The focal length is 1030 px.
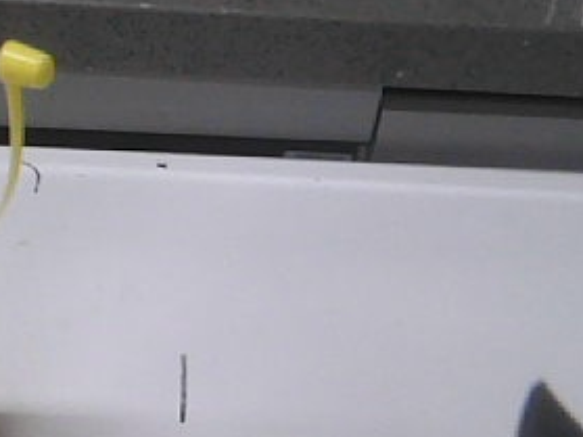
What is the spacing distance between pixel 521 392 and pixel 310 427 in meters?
0.099

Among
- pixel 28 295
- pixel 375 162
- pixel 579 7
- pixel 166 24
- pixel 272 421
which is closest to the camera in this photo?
pixel 272 421

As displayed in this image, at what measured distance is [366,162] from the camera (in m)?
0.601

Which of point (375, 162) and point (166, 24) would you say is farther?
point (375, 162)

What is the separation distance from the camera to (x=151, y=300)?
19.16 inches

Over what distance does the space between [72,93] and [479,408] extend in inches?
10.46

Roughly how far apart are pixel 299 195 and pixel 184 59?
3.81 inches

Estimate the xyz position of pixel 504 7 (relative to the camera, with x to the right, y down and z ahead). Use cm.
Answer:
(10.6, -10.6, 54.1)

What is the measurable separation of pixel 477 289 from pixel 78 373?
20.0 centimetres

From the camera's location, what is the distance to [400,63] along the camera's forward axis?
0.535m

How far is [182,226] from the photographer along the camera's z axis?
529mm

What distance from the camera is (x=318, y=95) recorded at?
565mm

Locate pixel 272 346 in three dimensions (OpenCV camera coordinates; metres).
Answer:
(-0.009, 0.059, 0.475)

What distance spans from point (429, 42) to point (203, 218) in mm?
143

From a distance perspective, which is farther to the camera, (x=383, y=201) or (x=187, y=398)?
(x=383, y=201)

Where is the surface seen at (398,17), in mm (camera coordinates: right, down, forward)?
(52, -99, 523)

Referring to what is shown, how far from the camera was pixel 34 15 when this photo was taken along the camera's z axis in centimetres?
50.2

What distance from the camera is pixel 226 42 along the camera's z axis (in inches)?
20.46

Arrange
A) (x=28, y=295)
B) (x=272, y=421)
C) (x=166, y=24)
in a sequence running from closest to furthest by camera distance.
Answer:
(x=272, y=421), (x=28, y=295), (x=166, y=24)

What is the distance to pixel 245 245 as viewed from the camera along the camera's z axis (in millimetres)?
524

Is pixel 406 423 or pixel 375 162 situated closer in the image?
pixel 406 423

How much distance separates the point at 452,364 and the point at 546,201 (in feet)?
0.455

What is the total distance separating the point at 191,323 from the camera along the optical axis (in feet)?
1.570
